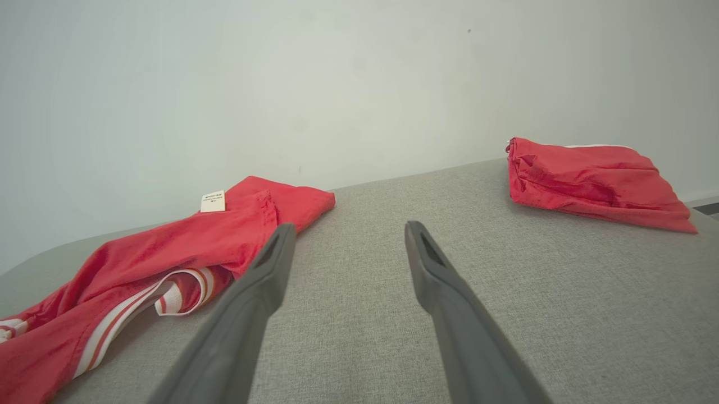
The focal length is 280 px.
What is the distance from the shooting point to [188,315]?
0.253 m

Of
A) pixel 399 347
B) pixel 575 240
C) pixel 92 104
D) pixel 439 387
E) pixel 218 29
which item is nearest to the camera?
pixel 439 387

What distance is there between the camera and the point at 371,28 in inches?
19.54

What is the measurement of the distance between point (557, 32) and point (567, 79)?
8.9 cm

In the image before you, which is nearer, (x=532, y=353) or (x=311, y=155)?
(x=532, y=353)

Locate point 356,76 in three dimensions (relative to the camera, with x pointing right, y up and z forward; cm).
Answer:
(-0.8, 28.7, 53.2)

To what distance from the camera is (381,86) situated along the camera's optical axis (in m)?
0.540

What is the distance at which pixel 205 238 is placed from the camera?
0.271 meters

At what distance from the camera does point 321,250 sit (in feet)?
0.997

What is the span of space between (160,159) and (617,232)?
0.787 metres

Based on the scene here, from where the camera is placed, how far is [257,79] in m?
0.532

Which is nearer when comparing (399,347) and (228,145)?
(399,347)

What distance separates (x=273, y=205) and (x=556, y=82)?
595 millimetres

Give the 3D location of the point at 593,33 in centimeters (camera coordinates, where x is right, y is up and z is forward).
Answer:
(44.1, 36.1, 49.5)

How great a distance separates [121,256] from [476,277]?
335 millimetres

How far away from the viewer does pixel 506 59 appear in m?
0.517

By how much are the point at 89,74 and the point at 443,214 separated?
73.2 centimetres

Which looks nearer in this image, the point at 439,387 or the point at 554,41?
the point at 439,387

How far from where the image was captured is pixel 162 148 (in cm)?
59.1

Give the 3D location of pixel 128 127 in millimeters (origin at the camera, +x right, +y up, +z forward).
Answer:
(-496, 205, 570)

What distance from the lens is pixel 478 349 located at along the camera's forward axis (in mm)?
65

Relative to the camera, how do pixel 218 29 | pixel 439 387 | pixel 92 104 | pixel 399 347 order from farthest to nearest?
pixel 92 104
pixel 218 29
pixel 399 347
pixel 439 387

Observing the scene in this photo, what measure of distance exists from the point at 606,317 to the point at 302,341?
222 millimetres
